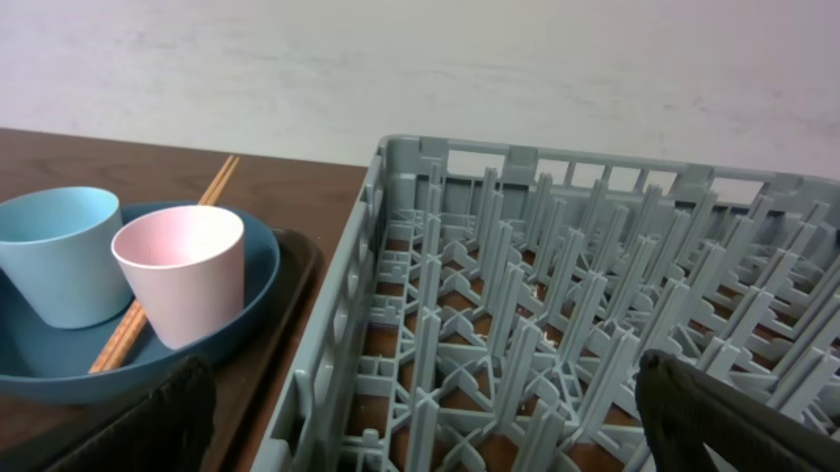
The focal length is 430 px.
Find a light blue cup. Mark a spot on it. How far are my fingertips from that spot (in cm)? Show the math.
Where the fingertips would meet: pixel (415, 390), depth ≈ 9.5 cm
Light blue cup: pixel (59, 222), depth ≈ 30.3 cm
Forward = object depth − fingertip depth = 30.3 − 9.5 = 20.8 cm
Right of the fingertips ≈ -25.6 cm
Down from the fingertips ≈ -4.3 cm
Total distance = √(forward² + right² + down²) = √(20.8² + (-25.6)² + (-4.3)²) = 33.3 cm
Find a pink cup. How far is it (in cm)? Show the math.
Pixel: (179, 248)
Opposite edges: (163, 209), (223, 326)
Span in the image = √((223 − 163)² + (326 − 209)²) = 131 px
Real span ≈ 9.1 cm
Distance = focal length × real span / span in the image = 430 × 9.1 / 131 = 29.9 cm
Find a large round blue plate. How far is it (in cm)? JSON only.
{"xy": [47, 354], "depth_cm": 28.6}
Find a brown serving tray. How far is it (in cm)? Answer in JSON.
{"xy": [30, 418], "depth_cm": 25.1}
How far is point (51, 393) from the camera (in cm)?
22.8
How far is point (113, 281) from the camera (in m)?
0.30
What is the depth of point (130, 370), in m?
0.23
